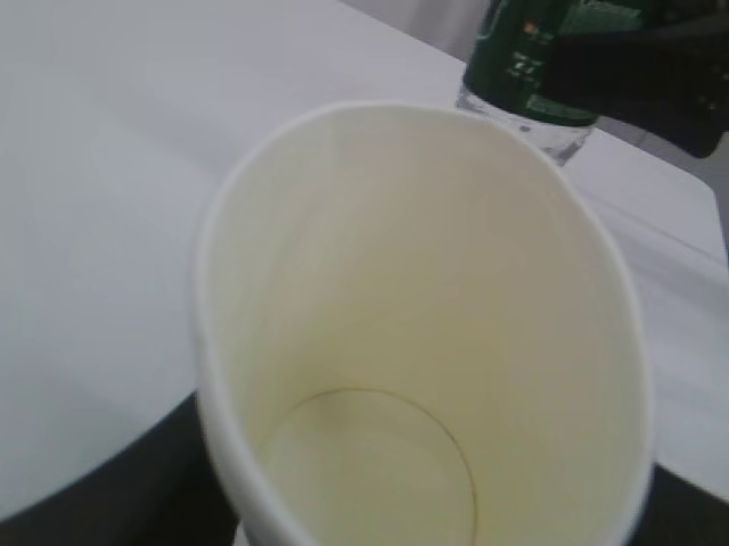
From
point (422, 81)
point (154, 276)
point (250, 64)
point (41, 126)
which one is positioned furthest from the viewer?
point (422, 81)

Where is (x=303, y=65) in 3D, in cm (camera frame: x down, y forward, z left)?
(-14.9, 44.4, 4.8)

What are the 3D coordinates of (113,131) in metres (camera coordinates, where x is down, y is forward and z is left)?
(-0.063, 0.288, 0.128)

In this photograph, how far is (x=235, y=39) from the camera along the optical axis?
1.442 ft

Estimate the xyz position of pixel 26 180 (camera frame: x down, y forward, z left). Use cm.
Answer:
(-3.2, 24.0, 14.4)

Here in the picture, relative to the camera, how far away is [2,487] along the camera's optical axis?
146mm

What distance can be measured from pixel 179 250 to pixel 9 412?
91mm

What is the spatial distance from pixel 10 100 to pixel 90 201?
89 millimetres

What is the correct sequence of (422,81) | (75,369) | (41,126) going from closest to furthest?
(75,369) → (41,126) → (422,81)

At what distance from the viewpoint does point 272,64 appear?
0.426 m

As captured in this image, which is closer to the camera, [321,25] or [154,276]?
[154,276]

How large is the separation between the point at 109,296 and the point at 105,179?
0.248ft

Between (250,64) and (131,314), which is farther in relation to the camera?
(250,64)

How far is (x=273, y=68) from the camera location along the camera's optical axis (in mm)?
419

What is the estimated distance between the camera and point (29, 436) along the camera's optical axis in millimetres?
158

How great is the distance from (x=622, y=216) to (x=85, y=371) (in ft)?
1.205

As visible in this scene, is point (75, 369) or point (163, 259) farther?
point (163, 259)

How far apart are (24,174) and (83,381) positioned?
0.377ft

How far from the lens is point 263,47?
0.447 metres

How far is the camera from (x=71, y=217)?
0.231 metres

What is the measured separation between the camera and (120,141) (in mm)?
284

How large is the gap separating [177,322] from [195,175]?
9.7 cm

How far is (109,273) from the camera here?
0.215m
